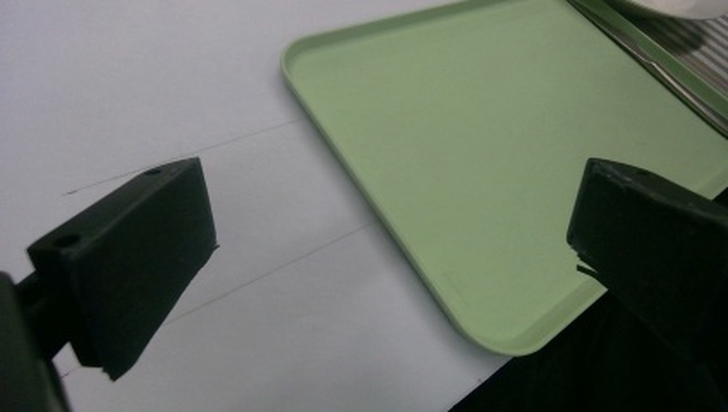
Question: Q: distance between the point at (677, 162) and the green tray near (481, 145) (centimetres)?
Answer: ~18.0 centimetres

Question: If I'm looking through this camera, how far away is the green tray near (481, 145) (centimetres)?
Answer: ~27.6 centimetres

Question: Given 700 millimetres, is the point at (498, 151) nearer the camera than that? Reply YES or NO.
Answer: YES

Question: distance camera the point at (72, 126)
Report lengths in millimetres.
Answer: ~217 millimetres

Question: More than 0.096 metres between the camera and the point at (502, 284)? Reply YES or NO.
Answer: YES

